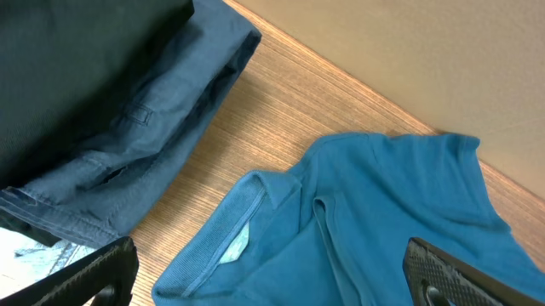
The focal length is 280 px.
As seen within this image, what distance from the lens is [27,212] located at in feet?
0.631

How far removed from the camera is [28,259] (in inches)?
8.53

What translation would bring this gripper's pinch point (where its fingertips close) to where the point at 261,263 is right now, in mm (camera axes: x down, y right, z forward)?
(82, -11, 197)

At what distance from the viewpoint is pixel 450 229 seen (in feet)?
1.184

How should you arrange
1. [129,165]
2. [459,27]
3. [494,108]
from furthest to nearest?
[494,108] > [459,27] > [129,165]

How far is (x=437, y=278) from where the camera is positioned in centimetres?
7.7

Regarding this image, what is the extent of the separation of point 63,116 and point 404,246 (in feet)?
1.233

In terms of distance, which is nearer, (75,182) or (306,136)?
(75,182)

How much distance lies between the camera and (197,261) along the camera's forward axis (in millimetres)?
270

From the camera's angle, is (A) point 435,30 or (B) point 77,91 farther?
(A) point 435,30

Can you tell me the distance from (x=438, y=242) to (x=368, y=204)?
114 millimetres

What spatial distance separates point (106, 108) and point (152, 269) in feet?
0.528

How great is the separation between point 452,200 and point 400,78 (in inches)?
7.41

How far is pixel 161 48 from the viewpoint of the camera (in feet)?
0.709

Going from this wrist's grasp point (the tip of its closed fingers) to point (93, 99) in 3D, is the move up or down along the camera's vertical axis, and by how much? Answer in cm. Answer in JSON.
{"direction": "up", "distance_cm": 7.0}

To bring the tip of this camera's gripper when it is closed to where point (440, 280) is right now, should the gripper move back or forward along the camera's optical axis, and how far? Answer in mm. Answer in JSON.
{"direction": "back", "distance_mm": 20}

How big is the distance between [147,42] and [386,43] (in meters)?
0.271

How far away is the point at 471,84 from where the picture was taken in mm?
327

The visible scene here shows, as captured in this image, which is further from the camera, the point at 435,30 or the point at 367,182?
the point at 367,182

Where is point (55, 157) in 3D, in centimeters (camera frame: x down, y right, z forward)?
(0.3, -14.9, 18.8)

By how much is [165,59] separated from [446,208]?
395 mm

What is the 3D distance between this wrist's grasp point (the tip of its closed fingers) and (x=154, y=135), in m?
0.162

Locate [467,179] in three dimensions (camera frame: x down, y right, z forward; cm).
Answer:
(3.9, 29.0, 40.6)

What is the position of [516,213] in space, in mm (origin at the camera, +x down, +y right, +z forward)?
(93, 378, 423)

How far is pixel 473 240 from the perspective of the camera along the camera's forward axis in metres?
0.363

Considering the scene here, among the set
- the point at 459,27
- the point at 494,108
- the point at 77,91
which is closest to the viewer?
the point at 77,91

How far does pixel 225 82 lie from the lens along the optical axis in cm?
26.1
